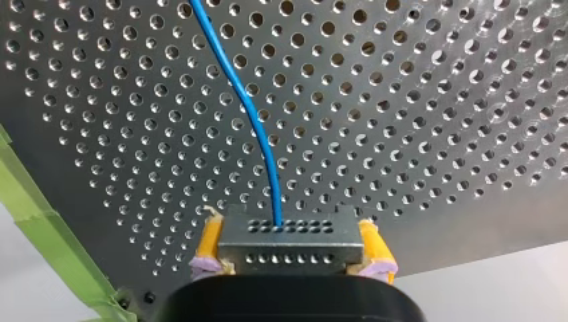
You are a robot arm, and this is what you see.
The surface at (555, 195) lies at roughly 300 mm from the camera.
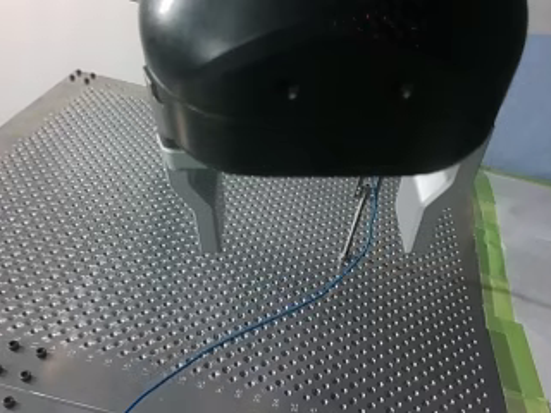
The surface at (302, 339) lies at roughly 611 mm from the camera.
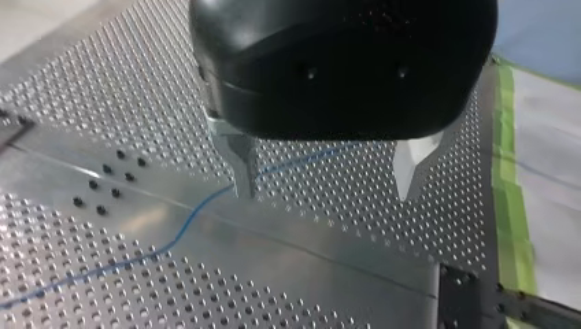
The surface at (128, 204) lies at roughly 509 mm from the camera.
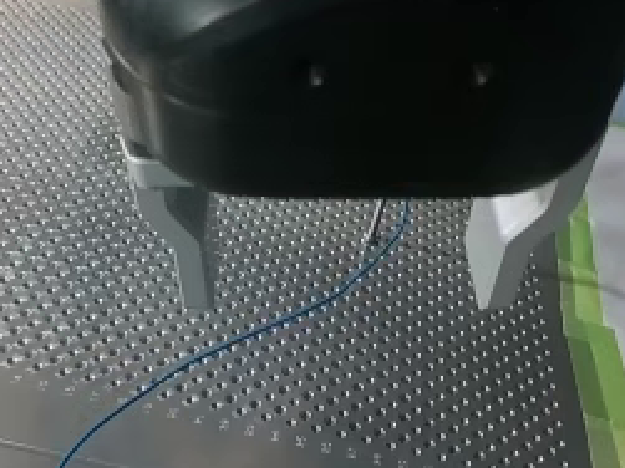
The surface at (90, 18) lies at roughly 1011 mm from the camera.
